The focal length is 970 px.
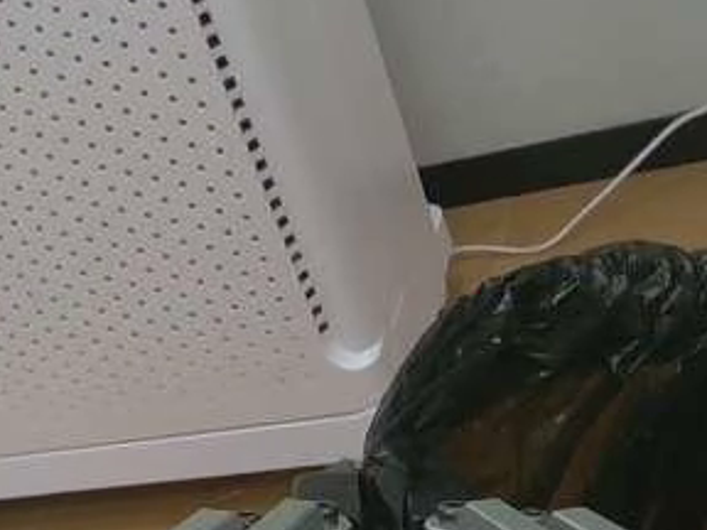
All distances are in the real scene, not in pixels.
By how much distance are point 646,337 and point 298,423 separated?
45.9cm

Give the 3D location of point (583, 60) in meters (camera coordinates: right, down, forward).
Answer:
(0.249, -0.223, 1.060)

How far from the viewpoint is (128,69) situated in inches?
23.15

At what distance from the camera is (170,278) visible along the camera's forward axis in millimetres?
659

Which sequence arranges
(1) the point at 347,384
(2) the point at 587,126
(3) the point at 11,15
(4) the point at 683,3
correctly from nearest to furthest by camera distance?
(3) the point at 11,15
(1) the point at 347,384
(4) the point at 683,3
(2) the point at 587,126

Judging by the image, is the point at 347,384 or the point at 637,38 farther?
the point at 637,38

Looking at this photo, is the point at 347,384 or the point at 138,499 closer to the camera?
the point at 347,384

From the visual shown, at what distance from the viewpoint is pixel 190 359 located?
0.690 metres

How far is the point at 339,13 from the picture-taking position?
0.742 meters

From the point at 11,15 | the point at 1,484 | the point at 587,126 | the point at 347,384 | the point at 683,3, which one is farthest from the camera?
the point at 587,126

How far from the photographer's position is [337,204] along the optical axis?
0.651 m

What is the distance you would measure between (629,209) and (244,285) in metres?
0.538

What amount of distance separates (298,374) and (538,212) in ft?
1.645

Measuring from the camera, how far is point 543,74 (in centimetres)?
107.9

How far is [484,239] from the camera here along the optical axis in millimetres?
1078

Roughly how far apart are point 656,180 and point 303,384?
56.5 centimetres

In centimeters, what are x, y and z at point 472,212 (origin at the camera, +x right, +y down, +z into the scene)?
(14.0, -6.1, 114.7)

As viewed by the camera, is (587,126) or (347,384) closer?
(347,384)

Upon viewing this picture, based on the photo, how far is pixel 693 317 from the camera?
27.1 cm

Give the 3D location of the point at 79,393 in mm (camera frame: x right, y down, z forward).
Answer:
(-208, 99, 729)

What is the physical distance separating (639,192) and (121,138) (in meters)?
0.643

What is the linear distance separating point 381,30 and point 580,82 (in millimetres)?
228

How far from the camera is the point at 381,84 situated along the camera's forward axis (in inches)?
32.62
